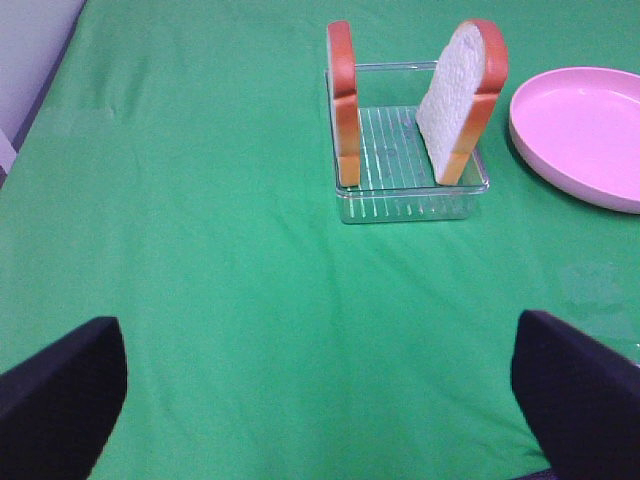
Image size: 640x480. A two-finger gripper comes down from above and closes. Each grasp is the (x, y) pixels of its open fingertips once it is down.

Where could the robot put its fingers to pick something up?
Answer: [[316, 77], [363, 72]]

